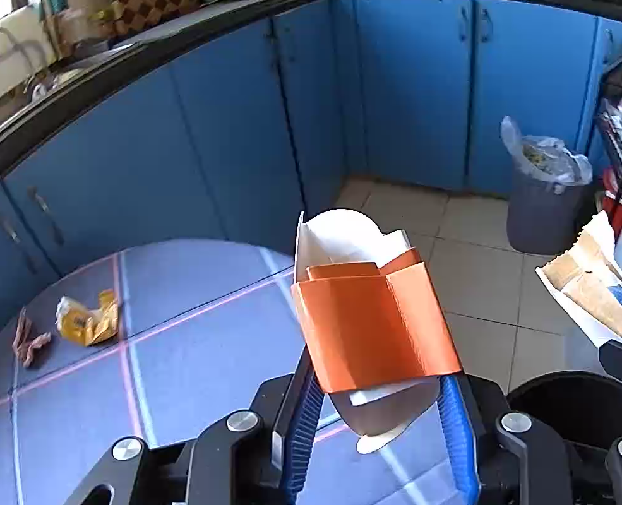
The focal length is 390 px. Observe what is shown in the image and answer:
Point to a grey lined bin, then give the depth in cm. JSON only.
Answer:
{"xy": [545, 206], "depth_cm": 97.1}

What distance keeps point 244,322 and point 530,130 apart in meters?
1.154

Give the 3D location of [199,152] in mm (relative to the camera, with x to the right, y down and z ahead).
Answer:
(-237, -206, 776)

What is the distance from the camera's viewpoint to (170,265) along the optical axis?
41.7cm

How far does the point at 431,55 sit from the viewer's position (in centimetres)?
106.2

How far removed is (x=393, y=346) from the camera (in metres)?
0.098

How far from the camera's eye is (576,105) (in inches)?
37.07

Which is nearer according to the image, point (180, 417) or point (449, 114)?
point (180, 417)

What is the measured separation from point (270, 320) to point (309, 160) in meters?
0.946

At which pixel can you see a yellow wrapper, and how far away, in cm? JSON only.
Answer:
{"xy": [88, 320], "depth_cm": 35.7}

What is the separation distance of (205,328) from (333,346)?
0.275m

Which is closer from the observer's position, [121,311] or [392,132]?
[121,311]

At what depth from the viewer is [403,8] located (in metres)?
0.996

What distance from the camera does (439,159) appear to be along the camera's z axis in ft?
4.289

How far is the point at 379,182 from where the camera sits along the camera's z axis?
1.522 meters

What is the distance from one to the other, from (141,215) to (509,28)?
3.520 ft

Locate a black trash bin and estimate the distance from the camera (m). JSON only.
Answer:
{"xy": [564, 383], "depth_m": 0.307}

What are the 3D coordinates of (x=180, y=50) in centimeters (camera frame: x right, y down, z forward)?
(-26.5, -38.2, 65.2)

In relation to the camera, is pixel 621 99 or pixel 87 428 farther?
pixel 621 99

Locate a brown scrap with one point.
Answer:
(31, 345)

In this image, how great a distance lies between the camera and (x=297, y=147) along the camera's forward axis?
1.132 m
